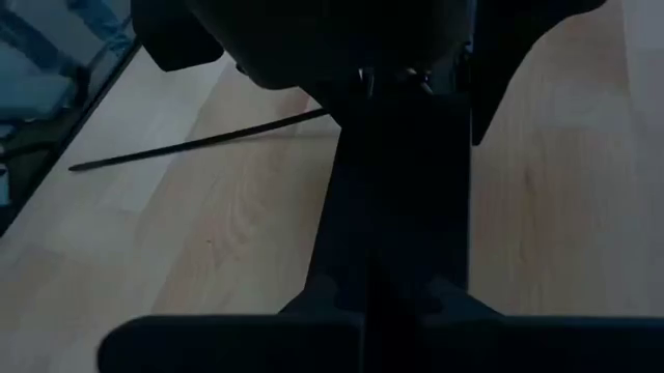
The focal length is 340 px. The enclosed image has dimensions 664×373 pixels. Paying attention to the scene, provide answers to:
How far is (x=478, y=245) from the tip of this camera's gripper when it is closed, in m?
0.049

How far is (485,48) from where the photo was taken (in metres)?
0.121

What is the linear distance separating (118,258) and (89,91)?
139mm

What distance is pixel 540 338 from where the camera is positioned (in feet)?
0.112

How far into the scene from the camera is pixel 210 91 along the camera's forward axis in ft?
0.668

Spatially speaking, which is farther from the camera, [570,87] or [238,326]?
[570,87]

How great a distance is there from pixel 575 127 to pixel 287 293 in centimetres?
13.6

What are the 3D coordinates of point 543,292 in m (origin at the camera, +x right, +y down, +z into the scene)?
(0.073, 0.036, 0.116)

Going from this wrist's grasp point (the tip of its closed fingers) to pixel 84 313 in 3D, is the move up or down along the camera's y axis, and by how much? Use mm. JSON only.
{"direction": "down", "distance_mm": 44}

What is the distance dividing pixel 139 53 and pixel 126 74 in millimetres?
19

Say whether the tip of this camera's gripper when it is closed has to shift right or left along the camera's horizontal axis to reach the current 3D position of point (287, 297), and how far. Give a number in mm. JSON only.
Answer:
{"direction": "left", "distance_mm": 29}

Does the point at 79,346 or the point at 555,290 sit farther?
the point at 79,346

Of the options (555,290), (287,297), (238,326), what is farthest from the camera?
(287,297)

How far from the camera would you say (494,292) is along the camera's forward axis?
0.119 metres

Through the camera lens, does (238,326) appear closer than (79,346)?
Yes

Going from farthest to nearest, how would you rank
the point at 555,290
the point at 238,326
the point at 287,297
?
the point at 287,297 > the point at 555,290 > the point at 238,326

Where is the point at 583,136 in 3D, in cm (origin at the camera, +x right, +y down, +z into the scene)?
(10.1, -2.1, 13.3)

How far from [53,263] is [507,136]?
242 millimetres

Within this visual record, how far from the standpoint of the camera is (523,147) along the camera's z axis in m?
0.138

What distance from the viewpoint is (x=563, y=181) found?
5.07 inches

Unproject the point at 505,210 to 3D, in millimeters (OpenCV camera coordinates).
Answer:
(68, 9, 130)

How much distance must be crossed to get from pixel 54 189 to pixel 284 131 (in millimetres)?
156

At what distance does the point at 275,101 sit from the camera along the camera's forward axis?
18.6cm

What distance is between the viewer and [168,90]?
0.705 ft

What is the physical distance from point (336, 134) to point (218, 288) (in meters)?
0.091

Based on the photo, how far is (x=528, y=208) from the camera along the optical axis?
12.8cm

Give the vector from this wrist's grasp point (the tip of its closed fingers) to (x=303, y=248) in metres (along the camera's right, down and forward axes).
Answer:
(-0.023, 0.008, 0.038)
